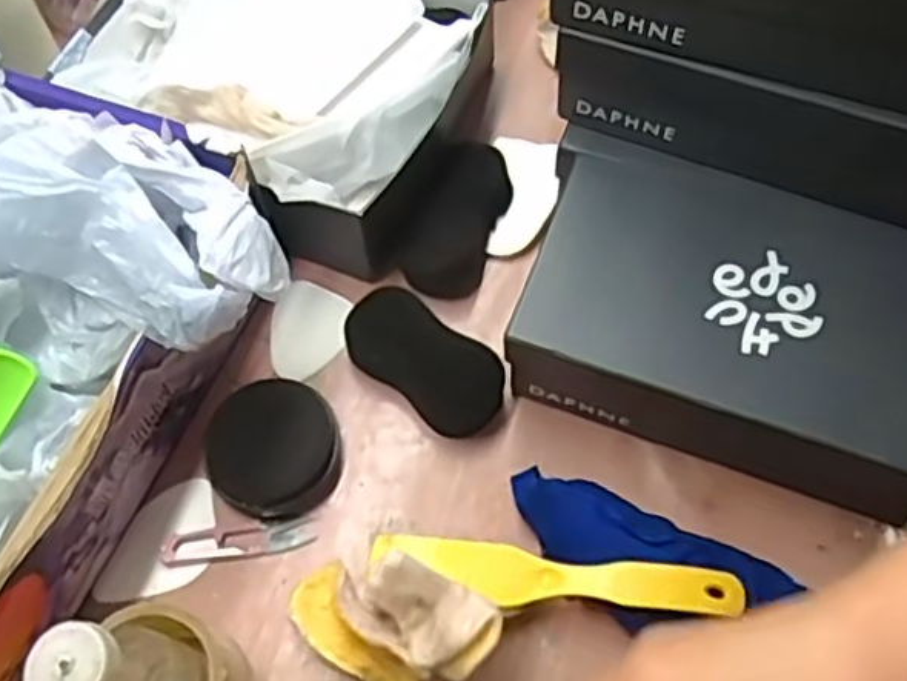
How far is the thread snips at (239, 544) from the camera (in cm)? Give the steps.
Edges: (161, 551), (316, 538)
Real span across the line of sight ≈ 10.5 cm
Span in the image = √((316 - 161)² + (551 - 538)²) = 156 px
Focal length ≈ 920 px
Distance from the camera = focal length · real span / span in the image = 920 · 10.5 / 156 = 61.9 cm
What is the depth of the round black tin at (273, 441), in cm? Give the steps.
Edges: (273, 377), (273, 522)
Real span across the line of sight ≈ 10.1 cm
Span in the image = 522 - 377 = 145 px
Distance from the camera = focal length · real span / span in the image = 920 · 10.1 / 145 = 64.1 cm
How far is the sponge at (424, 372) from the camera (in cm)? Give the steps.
Edges: (356, 303), (498, 420)
Real span across the line of sight ≈ 13.7 cm
Span in the image = √((498 - 356)² + (420 - 303)²) = 184 px
Distance from the camera = focal length · real span / span in the image = 920 · 13.7 / 184 = 68.5 cm
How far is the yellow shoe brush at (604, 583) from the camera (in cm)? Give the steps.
Edges: (369, 560), (746, 606)
Real span across the line of sight ≈ 23.5 cm
Span in the image = √((746 - 369)² + (606 - 560)²) = 380 px
Distance from the camera = focal length · real span / span in the image = 920 · 23.5 / 380 = 56.9 cm
